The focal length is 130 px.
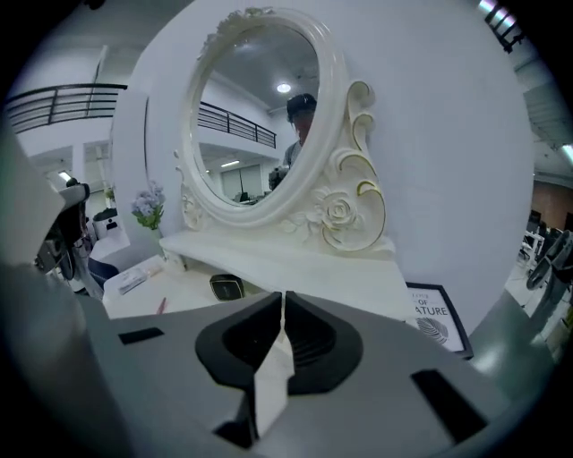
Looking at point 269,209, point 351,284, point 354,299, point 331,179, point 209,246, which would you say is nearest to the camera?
point 354,299

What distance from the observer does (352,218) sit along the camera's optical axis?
0.218 metres

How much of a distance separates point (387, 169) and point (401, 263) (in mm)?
185

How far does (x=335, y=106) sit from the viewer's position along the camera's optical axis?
0.567 feet

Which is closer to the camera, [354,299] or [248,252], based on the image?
[354,299]

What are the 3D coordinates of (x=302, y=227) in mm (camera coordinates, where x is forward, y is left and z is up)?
(282, -30, -4)

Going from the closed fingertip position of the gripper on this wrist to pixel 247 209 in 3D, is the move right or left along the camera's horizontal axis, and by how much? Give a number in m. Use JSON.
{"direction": "left", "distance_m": 0.092}

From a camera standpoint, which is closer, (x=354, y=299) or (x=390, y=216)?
(x=354, y=299)

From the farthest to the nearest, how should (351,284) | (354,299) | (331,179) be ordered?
(331,179) → (351,284) → (354,299)

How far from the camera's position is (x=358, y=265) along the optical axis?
0.230 meters

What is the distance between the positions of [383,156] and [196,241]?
525 millimetres

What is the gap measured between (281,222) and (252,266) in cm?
11.3

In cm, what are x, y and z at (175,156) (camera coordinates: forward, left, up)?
(39.2, 42.6, 26.2)

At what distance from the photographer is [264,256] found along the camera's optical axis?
11.46 inches

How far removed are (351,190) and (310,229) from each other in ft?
0.362

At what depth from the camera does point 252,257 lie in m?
0.291

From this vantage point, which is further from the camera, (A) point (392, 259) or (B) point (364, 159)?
(A) point (392, 259)

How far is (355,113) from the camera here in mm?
166

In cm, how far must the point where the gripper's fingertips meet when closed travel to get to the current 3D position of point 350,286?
13.9

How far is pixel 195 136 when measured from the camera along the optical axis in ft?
1.228

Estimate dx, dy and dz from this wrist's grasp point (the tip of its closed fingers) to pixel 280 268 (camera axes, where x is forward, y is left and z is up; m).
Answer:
(0.141, 0.007, -0.029)

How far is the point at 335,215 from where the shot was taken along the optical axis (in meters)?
0.224

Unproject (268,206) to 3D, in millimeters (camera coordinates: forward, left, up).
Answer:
(289, 43, 43)

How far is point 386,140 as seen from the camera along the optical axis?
0.551ft

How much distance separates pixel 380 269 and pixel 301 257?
15.4 cm

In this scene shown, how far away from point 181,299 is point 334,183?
45.3cm

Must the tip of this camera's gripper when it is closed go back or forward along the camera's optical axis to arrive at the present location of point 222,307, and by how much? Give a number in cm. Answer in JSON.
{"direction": "back", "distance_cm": 3.4}
